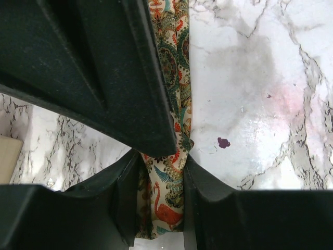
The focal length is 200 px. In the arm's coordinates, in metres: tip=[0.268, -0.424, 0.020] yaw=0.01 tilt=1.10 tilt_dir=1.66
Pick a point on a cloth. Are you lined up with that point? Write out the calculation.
Cloth: at (174, 77)
Spot straight below the gripper: (159, 152)
Gap right in the image ≈ 0.013 m
Gap up in the image ≈ 0.055 m
Image right, in the arm's axes = (cos(yaw), sin(yaw)) = (cos(0.01), sin(0.01)) = (1.000, 0.010)
Image up, in the arm's axes = (-sin(yaw), cos(yaw)) = (-0.010, 1.000)
Move = gap right · image right + gap up · image up = 0.013 · (1.000, 0.010) + 0.055 · (-0.010, 1.000) = (0.012, 0.055) m
Goal = tip + move = (0.268, -0.424) + (0.012, 0.055) = (0.280, -0.369) m
Length of the move = √(0.012² + 0.055²) = 0.056 m
Lined up (within 0.02 m)? 0.056 ≥ 0.02, so no
